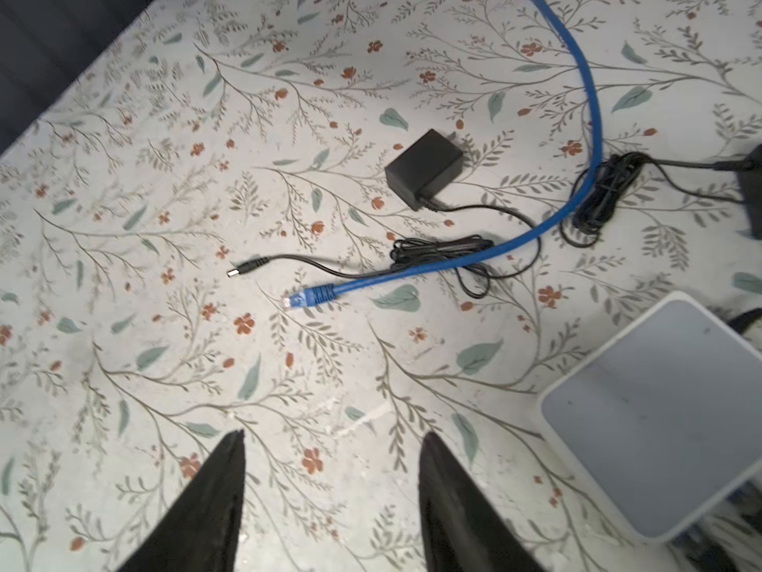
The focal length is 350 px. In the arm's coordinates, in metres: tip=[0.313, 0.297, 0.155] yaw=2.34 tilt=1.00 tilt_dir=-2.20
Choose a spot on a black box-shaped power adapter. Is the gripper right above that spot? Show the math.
Black box-shaped power adapter: at (424, 169)
Where the gripper would land: (387, 456)
Error right in the picture ≈ 0.047 m
Error up in the picture ≈ 0.176 m
Picture right, in the arm's axes = (cos(yaw), sin(yaw)) = (cos(2.34), sin(2.34)) = (-0.696, 0.718)
Picture up, in the arm's axes = (-sin(yaw), cos(yaw)) = (-0.718, -0.696)
Move = error right × picture right + error up × picture up = 0.047 × (-0.696, 0.718) + 0.176 × (-0.718, -0.696) = (-0.159, -0.089) m
Target = tip + move = (0.313, 0.297) + (-0.159, -0.089) = (0.154, 0.208) m
Length of the move = √((-0.159)² + (-0.089)²) = 0.182 m
Lined up (within 0.02 m)? 0.182 ≥ 0.02, so no
